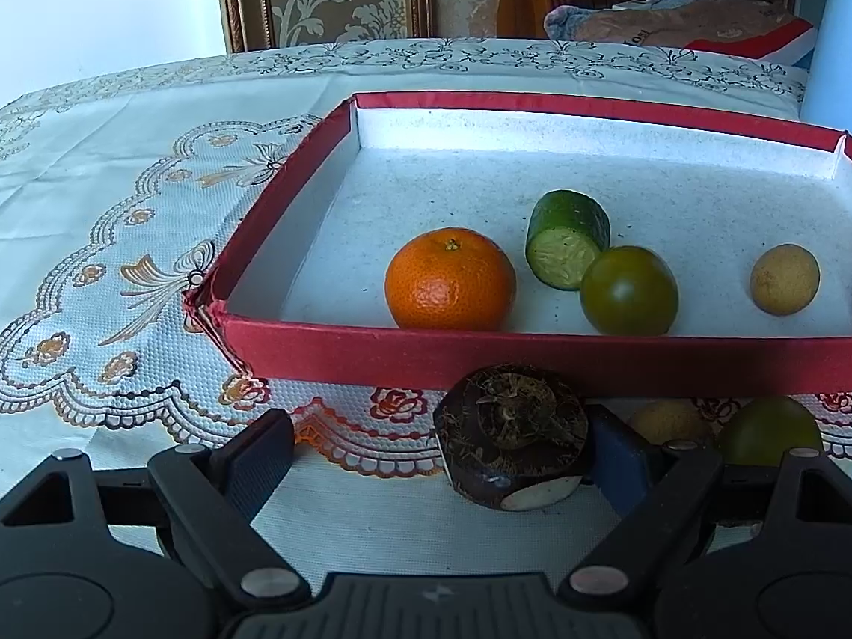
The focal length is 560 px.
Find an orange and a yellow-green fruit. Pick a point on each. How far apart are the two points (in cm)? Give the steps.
Orange: at (448, 280), depth ≈ 17.4 cm
Yellow-green fruit: at (785, 280), depth ≈ 18.2 cm
Gap in the image plane ≈ 12.8 cm
Depth gap = 18.2 - 17.4 = 0.8 cm
Straight-line distance = √(gap in the image plane² + depth gap²) = √(12.8² + 0.8²) = 12.8 cm
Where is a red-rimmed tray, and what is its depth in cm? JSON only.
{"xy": [290, 300], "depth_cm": 21.4}
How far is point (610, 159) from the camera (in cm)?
30.5
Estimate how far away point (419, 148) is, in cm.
31.8
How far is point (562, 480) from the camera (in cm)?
13.0
